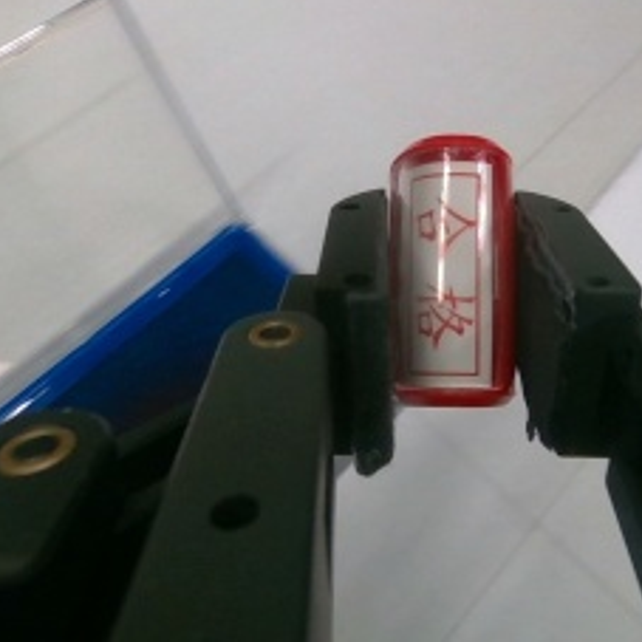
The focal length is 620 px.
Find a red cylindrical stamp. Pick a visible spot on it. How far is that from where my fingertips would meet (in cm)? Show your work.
Where the fingertips would meet: at (434, 276), depth ~ 10.8 cm
Red cylindrical stamp: at (451, 173), depth ~ 10.5 cm
Ahead = object depth - fingertip depth = 10.5 - 10.8 = -0.3 cm
Right of the fingertips ~ 0.3 cm
Down from the fingertips ~ -1.7 cm
Distance = sqrt(ahead**2 + right**2 + down**2) = sqrt((-0.3)**2 + 0.3**2 + (-1.7)**2) = 1.8 cm
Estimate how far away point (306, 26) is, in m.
0.283
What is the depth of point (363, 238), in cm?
9.8
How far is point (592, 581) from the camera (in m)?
0.195
